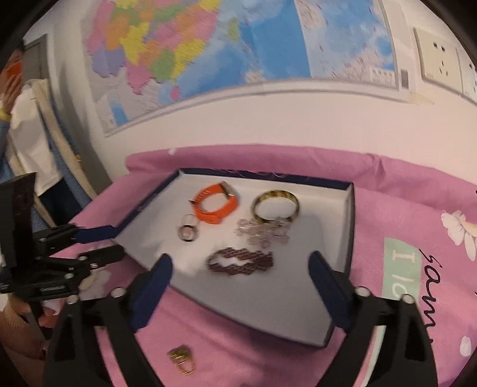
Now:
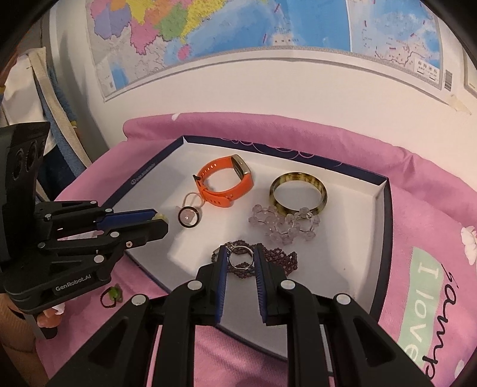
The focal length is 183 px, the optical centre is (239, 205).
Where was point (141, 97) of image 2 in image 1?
[140, 134]
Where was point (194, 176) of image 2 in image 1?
[190, 201]
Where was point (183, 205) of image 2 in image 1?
[182, 224]
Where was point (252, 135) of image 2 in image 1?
[237, 163]
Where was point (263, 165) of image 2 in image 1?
[247, 187]
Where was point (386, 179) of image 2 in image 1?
[351, 184]
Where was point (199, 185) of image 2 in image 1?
[194, 208]
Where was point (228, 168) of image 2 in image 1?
[219, 193]
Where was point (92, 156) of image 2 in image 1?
[97, 188]
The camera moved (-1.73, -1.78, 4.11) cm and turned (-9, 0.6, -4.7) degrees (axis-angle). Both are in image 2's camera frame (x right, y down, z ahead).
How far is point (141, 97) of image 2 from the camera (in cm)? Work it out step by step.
Same point in image 1: (140, 134)
Lens distortion: too large to triangulate
Estimated depth ≈ 37.6 cm
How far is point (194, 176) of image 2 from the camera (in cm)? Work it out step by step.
Same point in image 1: (190, 201)
Lens distortion: small
With the camera's turn undone = (190, 201) rotated by (9, -0.6, 4.7) degrees = (189, 168)
Parallax in y = 168 − 176 = -8 px, too small to triangulate
Estimated depth ≈ 20.7 cm
